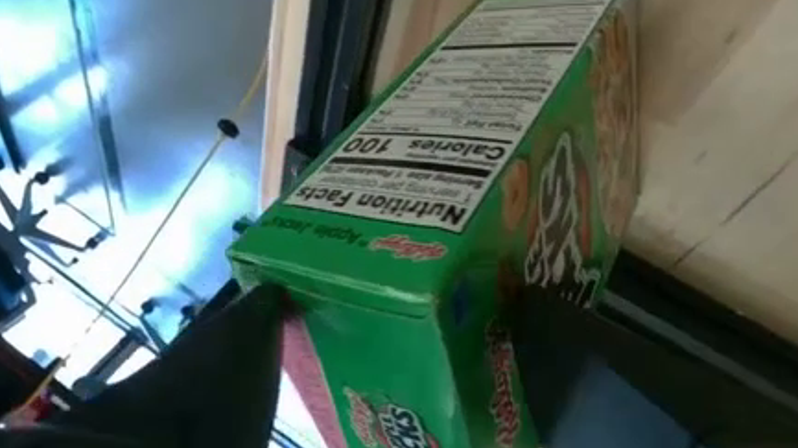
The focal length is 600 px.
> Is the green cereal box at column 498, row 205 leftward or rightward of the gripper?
Right.
